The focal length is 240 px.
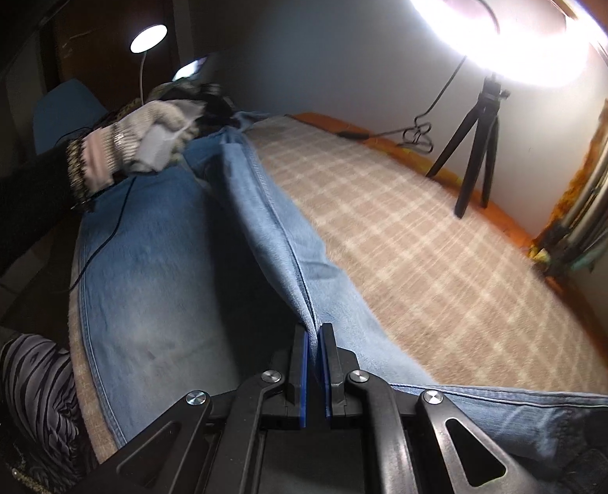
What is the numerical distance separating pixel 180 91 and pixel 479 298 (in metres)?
0.42

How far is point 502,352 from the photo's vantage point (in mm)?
161

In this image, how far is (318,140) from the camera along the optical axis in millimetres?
433

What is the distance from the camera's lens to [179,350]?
0.17 metres

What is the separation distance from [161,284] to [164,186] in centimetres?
21.2

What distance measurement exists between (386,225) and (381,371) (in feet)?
0.59

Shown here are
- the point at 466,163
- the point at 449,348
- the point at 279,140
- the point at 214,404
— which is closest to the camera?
the point at 214,404

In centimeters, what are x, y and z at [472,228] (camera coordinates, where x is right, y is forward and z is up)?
(22.6, 26.8, 3.0)

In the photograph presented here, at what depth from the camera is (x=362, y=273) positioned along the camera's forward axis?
227 millimetres

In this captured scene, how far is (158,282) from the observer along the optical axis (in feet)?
0.72

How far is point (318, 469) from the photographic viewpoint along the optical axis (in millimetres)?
116

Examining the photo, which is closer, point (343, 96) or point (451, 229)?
point (451, 229)

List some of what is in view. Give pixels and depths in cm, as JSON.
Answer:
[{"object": "beige checked bed cover", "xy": [423, 245], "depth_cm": 24.9}, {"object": "light blue denim pants", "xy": [157, 269], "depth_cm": 23.3}]

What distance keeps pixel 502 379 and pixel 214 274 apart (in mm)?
302

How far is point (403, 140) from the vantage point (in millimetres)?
397

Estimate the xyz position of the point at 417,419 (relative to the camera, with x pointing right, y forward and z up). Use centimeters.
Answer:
(3.5, 5.5, -5.3)

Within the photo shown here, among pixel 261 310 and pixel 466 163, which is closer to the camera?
pixel 261 310

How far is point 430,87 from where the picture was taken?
0.982ft
